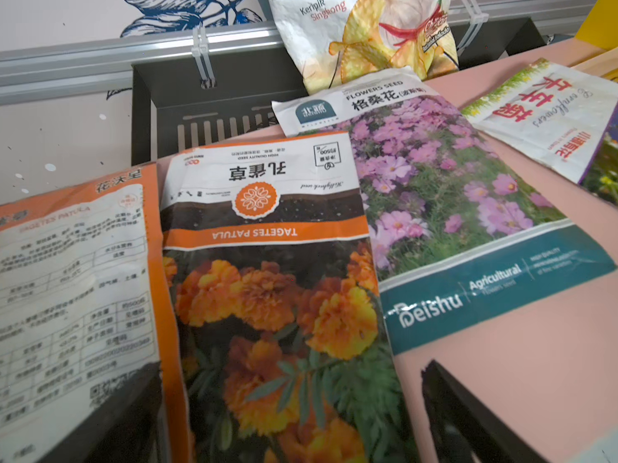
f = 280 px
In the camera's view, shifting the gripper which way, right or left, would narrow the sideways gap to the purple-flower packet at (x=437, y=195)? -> right
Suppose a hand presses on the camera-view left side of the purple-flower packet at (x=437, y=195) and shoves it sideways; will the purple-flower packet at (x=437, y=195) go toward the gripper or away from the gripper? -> away from the gripper
